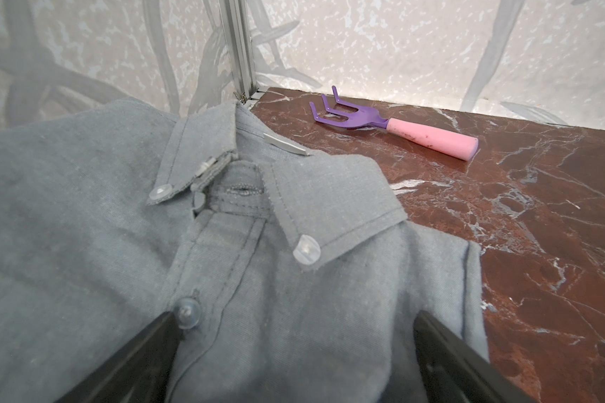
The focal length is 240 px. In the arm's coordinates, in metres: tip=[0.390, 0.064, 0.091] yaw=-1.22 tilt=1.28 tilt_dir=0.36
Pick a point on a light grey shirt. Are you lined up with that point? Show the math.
Light grey shirt: at (125, 208)
Spot straight below the gripper: (298, 377)
Error right in the picture: about -0.082 m
Error up in the picture: about 0.046 m
Picture right, in the arm's axes = (cos(yaw), sin(yaw)) = (cos(-1.22), sin(-1.22)) = (0.344, -0.939)
Picture up, in the arm's axes = (-sin(yaw), cos(yaw)) = (0.939, 0.344)
Move = error right * picture right + error up * picture up = -0.082 * (0.344, -0.939) + 0.046 * (0.939, 0.344) = (0.015, 0.093) m
New position = tip + move = (0.390, 0.064) + (0.015, 0.093) = (0.405, 0.157) m
Distance to move = sqrt(0.015^2 + 0.093^2) = 0.094 m
Lined up (within 0.02 m)? 0.094 >= 0.02, so no
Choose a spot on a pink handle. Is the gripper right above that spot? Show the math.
Pink handle: at (451, 143)
Spot straight below the gripper: (298, 377)
Error right in the picture: about 0.184 m
Error up in the picture: about 0.202 m
Picture right, in the arm's axes = (cos(yaw), sin(yaw)) = (cos(-1.22), sin(-1.22)) = (0.344, -0.939)
Picture up, in the arm's axes = (-sin(yaw), cos(yaw)) = (0.939, 0.344)
Move = error right * picture right + error up * picture up = 0.184 * (0.344, -0.939) + 0.202 * (0.939, 0.344) = (0.253, -0.103) m
New position = tip + move = (0.390, 0.064) + (0.253, -0.103) = (0.643, -0.039) m
Distance to move = sqrt(0.253^2 + (-0.103)^2) = 0.273 m
Lined up (within 0.02 m)? 0.273 >= 0.02, so no
